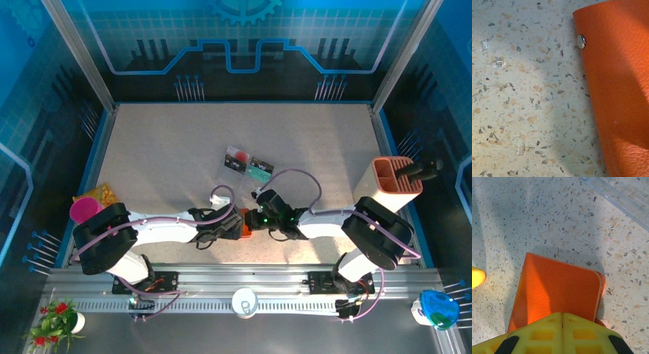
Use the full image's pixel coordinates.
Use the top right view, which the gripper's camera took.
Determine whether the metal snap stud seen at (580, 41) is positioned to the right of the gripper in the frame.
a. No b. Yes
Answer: b. Yes
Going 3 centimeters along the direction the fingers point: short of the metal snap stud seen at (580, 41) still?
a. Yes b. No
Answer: b. No
